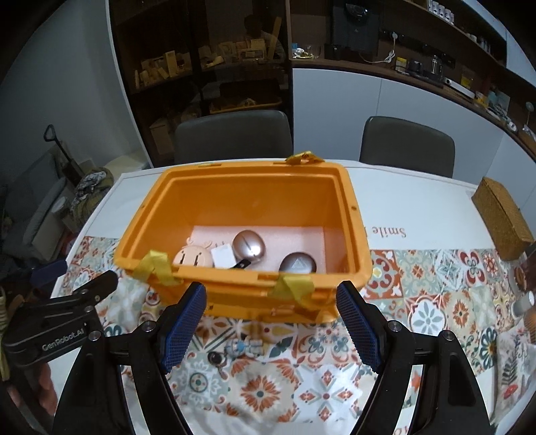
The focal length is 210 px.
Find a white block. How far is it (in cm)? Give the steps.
Pixel: (223, 256)
Edge pixels: (213, 260), (233, 253)
Apparent span = sqrt((233 - 213)^2 + (260 - 253)^2) = 21 px
Physical span ≈ 3.5 cm
Depth = focal length * physical span / apparent span = 210 * 3.5 / 21 = 35.0 cm
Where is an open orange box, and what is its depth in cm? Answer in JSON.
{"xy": [241, 187], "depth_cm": 32.1}
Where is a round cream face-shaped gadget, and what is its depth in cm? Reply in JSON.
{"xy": [193, 258], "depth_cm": 31.1}
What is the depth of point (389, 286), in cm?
30.7
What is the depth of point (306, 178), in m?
0.30
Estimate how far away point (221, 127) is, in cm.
56.7
